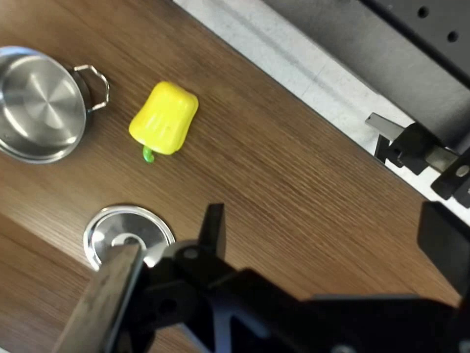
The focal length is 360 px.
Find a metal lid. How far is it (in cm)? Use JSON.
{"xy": [124, 224], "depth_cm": 40.1}
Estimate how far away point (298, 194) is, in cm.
39.2
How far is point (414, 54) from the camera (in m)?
0.277
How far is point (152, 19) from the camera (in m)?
0.334
